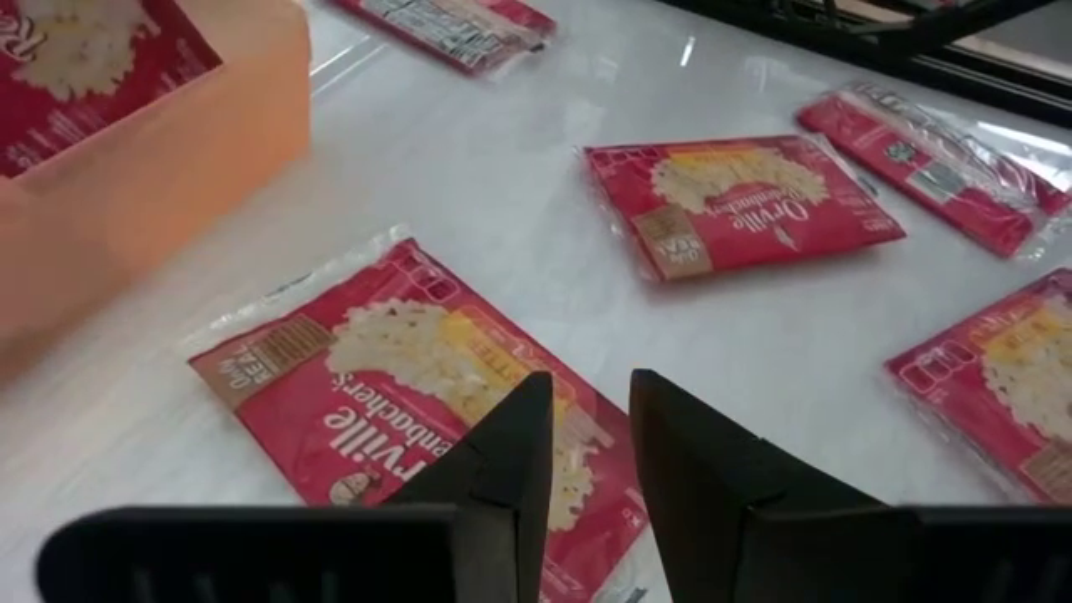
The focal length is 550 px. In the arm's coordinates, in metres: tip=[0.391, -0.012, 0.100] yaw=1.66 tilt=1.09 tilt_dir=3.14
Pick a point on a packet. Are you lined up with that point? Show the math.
Packet: at (746, 201)
Where the gripper would land, going straight down: (517, 559)
Error right in the picture ≈ 0.118 m
Error up in the picture ≈ 0.188 m
Picture right, in the arm's axes = (cos(yaw), sin(yaw)) = (cos(1.66), sin(1.66)) = (-0.089, 0.996)
Picture up, in the arm's axes = (-sin(yaw), cos(yaw)) = (-0.996, -0.089)
Move = error right · picture right + error up · picture up = 0.118 · (-0.089, 0.996) + 0.188 · (-0.996, -0.089) = (-0.198, 0.101) m
New position = tip + move = (0.391, -0.012) + (-0.198, 0.101) = (0.193, 0.089) m
Distance to move = √((-0.198)² + 0.101²) = 0.222 m
Lined up (within 0.02 m)? 0.222 ≥ 0.02, so no
